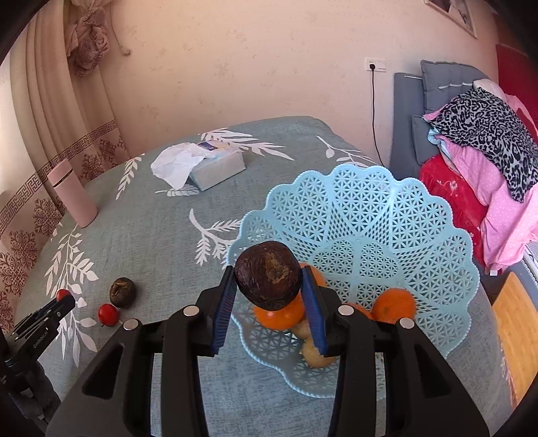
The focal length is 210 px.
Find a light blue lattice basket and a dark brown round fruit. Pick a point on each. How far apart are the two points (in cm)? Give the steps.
Light blue lattice basket: at (374, 232), depth ≈ 20.4 cm
Dark brown round fruit: at (268, 270), depth ≈ 11.0 cm
Gap in the image plane ≈ 11.8 cm
Depth gap = 20.4 - 11.0 = 9.4 cm
Distance = sqrt(gap in the image plane^2 + depth gap^2) = sqrt(11.8^2 + 9.4^2) = 15.1 cm
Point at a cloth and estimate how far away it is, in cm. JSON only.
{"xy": [159, 235], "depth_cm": 27.5}
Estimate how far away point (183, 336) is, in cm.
6.1
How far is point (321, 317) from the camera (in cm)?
7.5
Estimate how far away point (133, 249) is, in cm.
26.4
